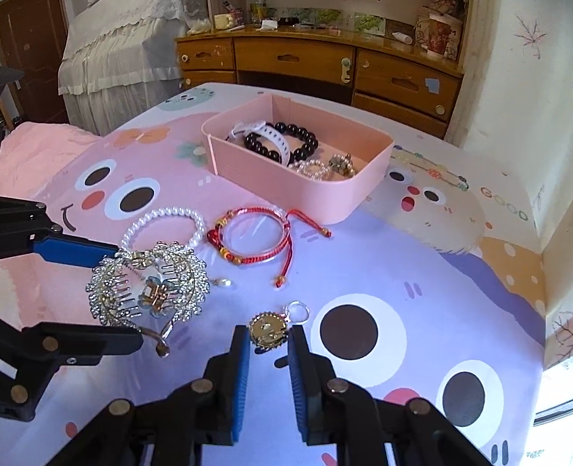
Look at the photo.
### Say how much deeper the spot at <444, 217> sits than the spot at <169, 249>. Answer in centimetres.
Just about 9 cm.

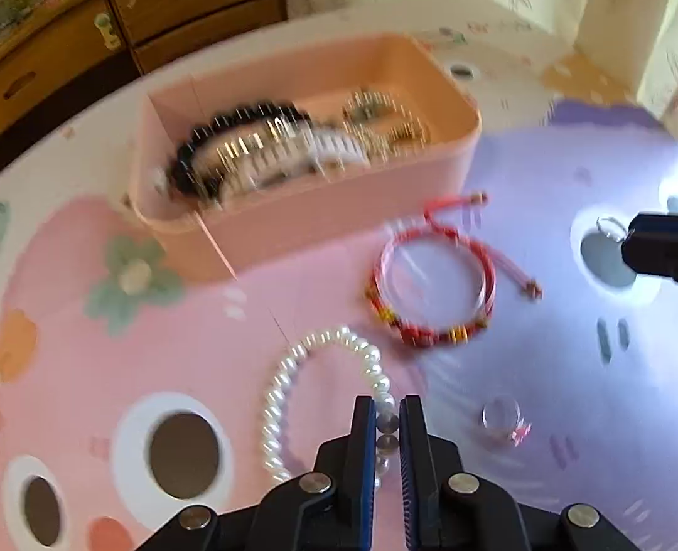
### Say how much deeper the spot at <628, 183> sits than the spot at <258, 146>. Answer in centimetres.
Just about 5 cm.

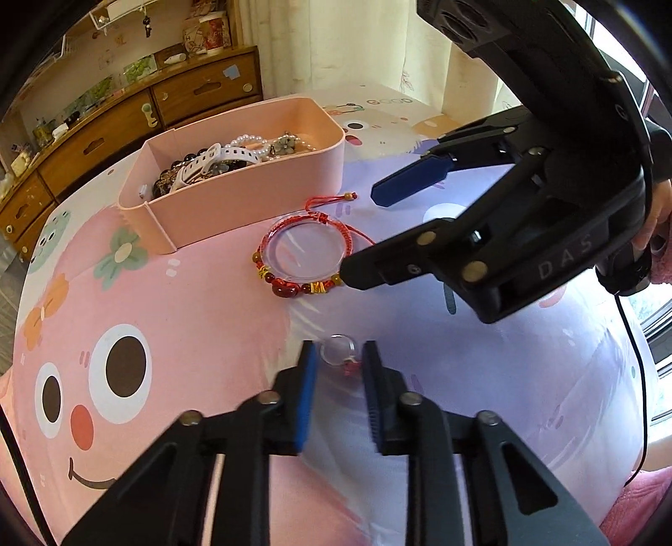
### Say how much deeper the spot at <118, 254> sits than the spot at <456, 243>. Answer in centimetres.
Just about 9 cm.

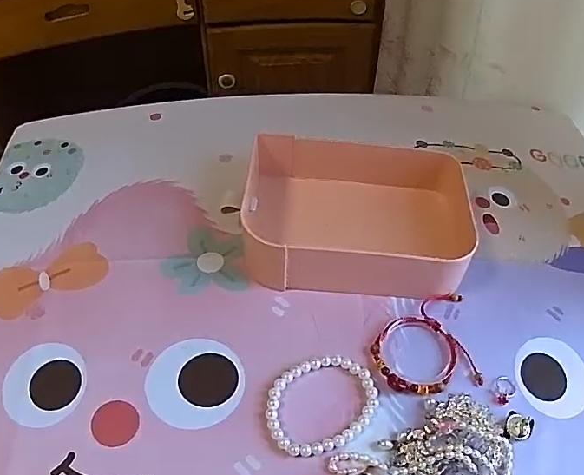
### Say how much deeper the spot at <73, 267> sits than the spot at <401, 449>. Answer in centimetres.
Just about 11 cm.

